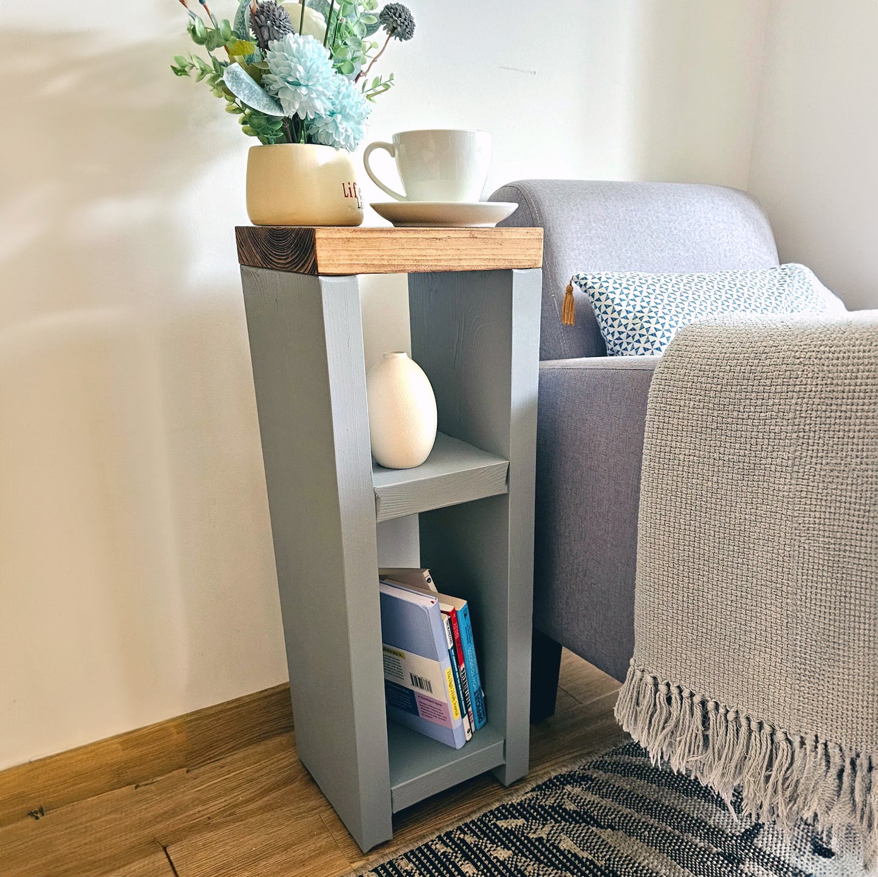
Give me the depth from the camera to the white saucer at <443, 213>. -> 110.4 centimeters
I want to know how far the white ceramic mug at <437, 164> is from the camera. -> 111.5 centimeters
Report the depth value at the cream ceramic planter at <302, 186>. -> 110.3 centimeters
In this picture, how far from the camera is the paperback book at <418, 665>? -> 124.2 centimeters
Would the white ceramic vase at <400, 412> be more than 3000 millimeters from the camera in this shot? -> nope
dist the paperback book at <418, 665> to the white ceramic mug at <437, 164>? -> 58.6 centimeters
